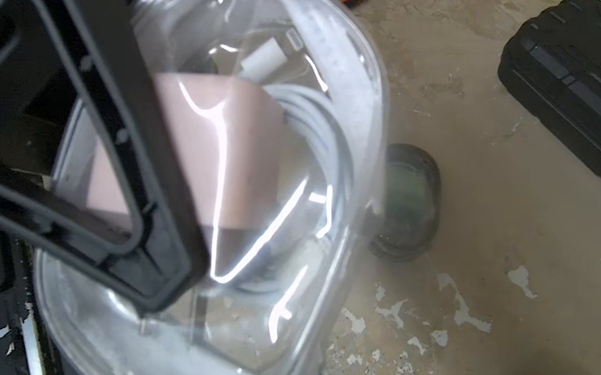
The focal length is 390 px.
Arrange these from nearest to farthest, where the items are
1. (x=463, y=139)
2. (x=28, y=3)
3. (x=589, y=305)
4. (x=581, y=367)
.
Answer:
(x=28, y=3), (x=581, y=367), (x=589, y=305), (x=463, y=139)

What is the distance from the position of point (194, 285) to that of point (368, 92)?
0.181ft

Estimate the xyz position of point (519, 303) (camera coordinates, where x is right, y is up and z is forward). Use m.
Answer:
(0.204, -0.100, 0.346)

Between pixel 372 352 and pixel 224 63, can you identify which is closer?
pixel 224 63

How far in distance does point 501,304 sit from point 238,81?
347 mm

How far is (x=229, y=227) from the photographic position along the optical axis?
87mm

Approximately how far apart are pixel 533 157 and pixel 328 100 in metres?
0.411

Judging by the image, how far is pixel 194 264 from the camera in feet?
0.269

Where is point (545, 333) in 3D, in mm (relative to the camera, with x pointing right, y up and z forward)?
(222, -123, 334)

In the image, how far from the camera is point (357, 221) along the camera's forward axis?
8.7cm

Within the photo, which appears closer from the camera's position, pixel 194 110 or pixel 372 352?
pixel 194 110

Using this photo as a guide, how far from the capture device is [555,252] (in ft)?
1.207

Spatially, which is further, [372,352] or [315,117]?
[372,352]

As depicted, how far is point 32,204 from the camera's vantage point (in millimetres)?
87

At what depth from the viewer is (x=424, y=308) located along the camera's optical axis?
1.136 ft

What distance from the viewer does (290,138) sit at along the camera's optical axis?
0.094 m

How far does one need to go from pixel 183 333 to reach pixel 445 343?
299 mm

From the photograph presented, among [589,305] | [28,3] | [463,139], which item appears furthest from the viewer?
[463,139]

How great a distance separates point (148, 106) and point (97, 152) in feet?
0.054

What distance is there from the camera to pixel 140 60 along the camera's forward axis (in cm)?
9.2

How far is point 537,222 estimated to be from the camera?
1.251ft

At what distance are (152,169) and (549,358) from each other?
1.236 feet

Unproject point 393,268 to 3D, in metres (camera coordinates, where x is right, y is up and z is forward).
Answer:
(0.089, -0.072, 0.363)
